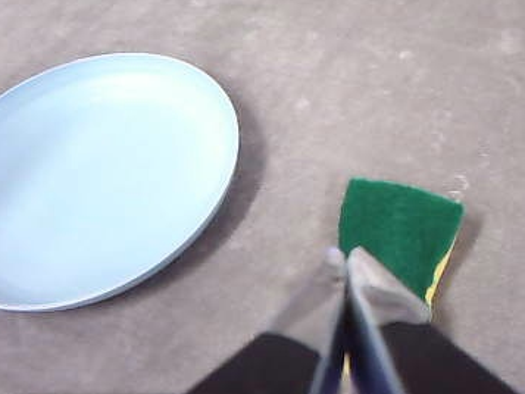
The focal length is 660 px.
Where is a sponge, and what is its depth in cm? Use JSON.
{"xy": [400, 228], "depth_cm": 35.1}
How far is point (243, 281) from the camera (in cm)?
38.3
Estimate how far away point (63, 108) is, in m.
0.47
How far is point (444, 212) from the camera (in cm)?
35.4
